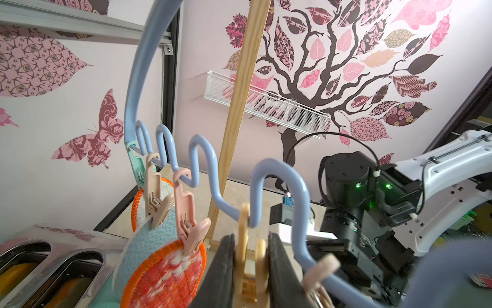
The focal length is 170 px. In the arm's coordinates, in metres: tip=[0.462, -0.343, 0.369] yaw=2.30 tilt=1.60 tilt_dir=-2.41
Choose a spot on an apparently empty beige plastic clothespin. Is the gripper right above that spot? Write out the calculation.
Apparently empty beige plastic clothespin: pixel (245, 226)
Spot straight below the gripper: (248, 244)
Offset right in the picture: about -0.005 m
Offset up in the picture: about -0.007 m (measured parallel to the ground, though from here the point appears above the landing spot)
Picture right, in the arm's axes = (cos(yaw), sin(yaw)) = (cos(2.30), sin(2.30)) = (-0.666, 0.746)
Picture up, in the arm's axes = (-sin(yaw), cos(yaw)) = (-0.746, -0.666)
Move = offset right * picture right + offset up * picture up = -0.005 * (-0.666, 0.746) + (-0.007) * (-0.746, -0.666) = (0.009, 0.001) m
New position = tip + move = (0.462, -0.343) + (0.009, 0.001) = (0.471, -0.342) m
Length of the move = sqrt(0.009^2 + 0.001^2) = 0.009 m
Lined up (within 0.02 m)? 0.009 < 0.02, so yes
